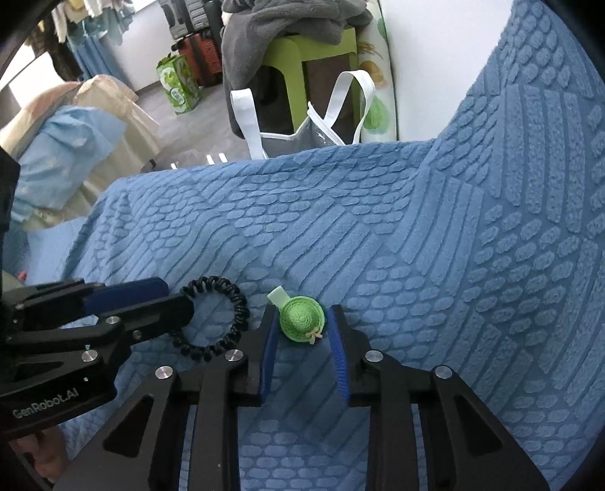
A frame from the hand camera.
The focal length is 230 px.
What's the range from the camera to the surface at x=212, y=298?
13.6 cm
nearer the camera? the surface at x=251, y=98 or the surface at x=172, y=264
The surface at x=172, y=264
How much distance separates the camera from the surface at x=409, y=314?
12.2 cm
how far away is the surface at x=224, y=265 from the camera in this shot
14.3 cm
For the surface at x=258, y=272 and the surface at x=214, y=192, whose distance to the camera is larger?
The surface at x=214, y=192
